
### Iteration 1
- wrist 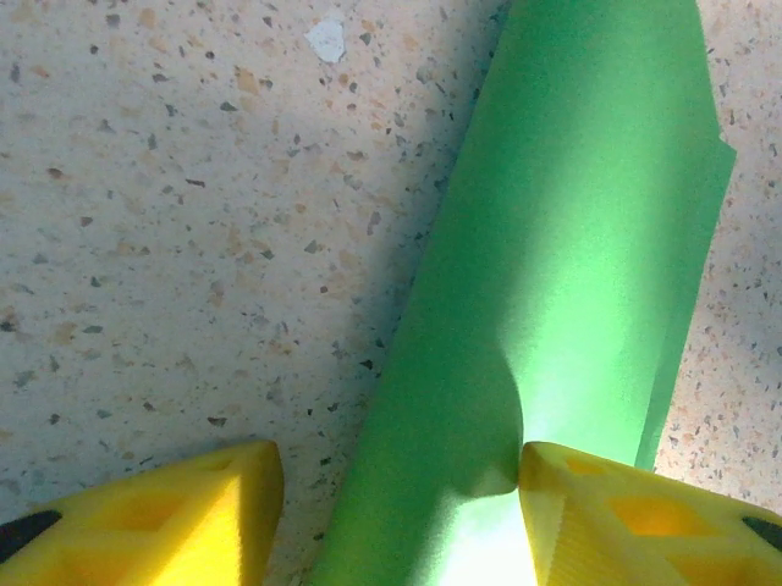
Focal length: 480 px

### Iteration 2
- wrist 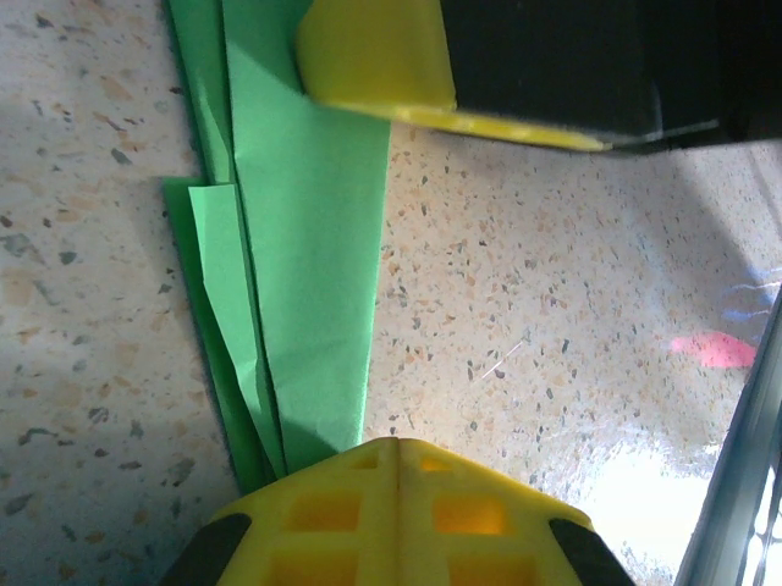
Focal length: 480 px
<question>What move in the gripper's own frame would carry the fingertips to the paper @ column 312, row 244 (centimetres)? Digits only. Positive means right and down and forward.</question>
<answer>[-1.8, -3.8, 2.2]</answer>
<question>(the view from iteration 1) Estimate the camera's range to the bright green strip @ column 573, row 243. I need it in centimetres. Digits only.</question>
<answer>9.3</answer>
